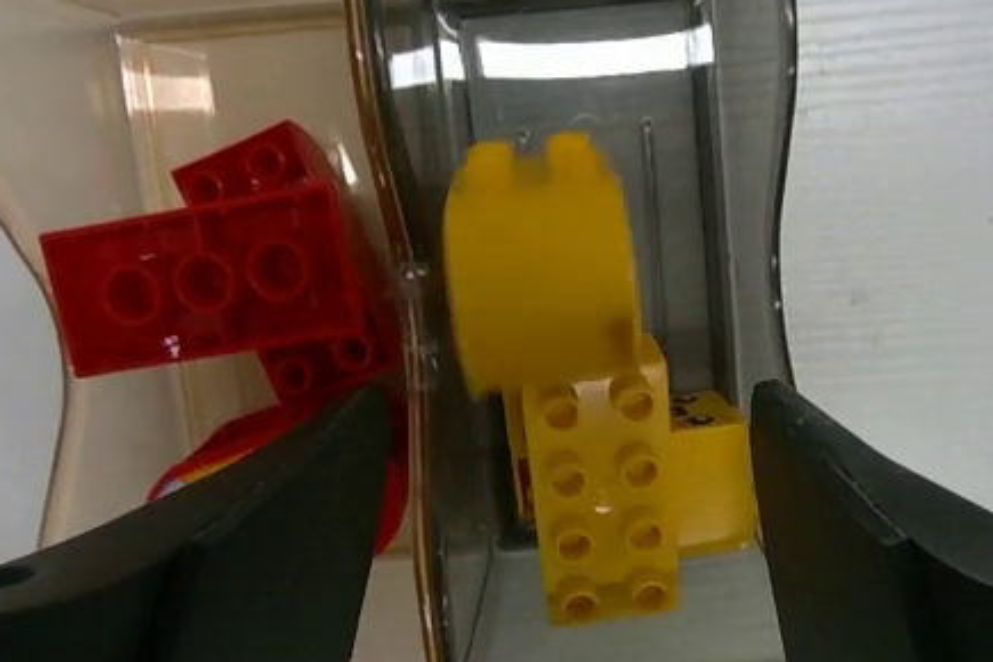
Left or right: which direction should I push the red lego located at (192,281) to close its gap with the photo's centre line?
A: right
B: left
A
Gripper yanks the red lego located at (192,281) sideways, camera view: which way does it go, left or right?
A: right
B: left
A
